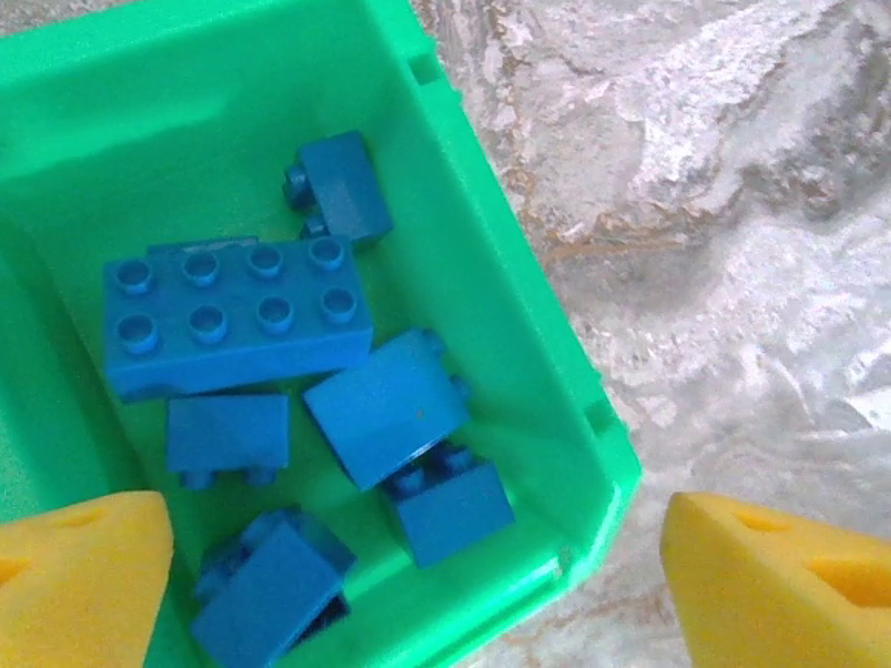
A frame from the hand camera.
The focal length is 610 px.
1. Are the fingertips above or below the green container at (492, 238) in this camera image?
Below
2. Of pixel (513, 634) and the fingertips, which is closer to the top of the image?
The fingertips
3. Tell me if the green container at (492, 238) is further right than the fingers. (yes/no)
Yes
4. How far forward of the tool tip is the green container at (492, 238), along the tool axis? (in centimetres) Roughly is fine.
6 cm
